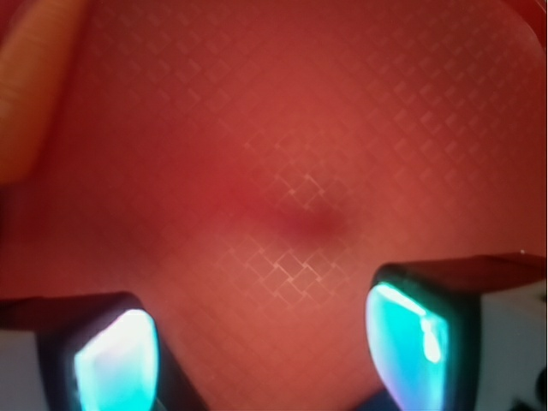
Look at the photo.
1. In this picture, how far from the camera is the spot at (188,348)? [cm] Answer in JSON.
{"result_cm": 11.2}
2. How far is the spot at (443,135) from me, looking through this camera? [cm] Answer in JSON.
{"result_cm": 11.1}
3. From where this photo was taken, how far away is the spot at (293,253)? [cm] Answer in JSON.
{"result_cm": 11.2}
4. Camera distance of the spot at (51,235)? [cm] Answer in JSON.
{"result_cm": 10.6}
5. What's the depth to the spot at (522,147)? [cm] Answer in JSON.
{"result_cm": 11.3}
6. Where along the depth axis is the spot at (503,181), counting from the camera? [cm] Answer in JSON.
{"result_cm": 11.4}
